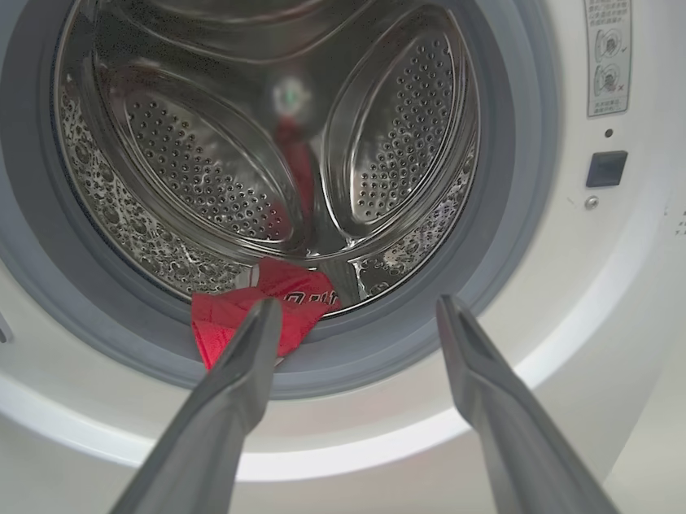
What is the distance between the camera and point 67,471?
0.33 metres

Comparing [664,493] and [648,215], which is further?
[664,493]

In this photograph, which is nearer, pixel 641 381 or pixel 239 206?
pixel 641 381

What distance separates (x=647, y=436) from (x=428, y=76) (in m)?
0.70

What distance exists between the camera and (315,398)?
0.33 m

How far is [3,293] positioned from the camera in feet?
0.82

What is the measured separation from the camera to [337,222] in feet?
2.06

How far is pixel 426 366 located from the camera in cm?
31.9

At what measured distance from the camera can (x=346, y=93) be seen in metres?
0.53

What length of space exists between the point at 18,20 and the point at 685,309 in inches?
17.49

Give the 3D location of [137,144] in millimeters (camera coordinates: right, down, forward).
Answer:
(-280, -154, 550)

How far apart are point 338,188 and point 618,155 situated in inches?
16.13

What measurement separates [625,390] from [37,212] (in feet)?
1.50

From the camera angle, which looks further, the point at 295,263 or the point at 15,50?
the point at 295,263

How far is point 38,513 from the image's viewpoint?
37.3 centimetres

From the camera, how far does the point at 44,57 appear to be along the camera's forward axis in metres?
0.24

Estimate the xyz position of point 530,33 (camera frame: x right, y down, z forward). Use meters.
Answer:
(0.096, -0.114, 0.199)

